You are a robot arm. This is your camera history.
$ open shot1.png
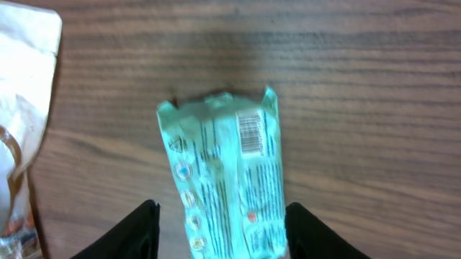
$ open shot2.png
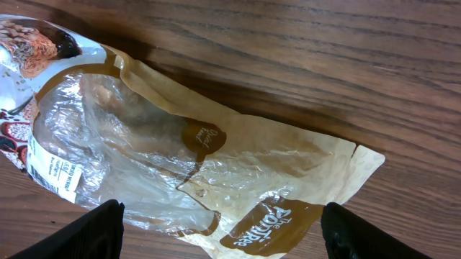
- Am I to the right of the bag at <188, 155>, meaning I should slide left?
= Yes
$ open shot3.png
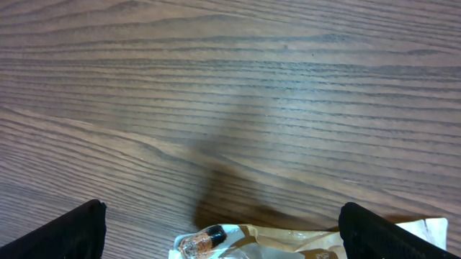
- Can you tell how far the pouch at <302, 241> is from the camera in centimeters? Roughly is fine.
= 20
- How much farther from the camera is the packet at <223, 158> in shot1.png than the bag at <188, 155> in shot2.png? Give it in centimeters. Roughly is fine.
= 3
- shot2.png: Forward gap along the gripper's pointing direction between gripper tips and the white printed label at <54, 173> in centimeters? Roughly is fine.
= 4
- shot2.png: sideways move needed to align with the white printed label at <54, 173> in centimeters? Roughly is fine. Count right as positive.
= -10
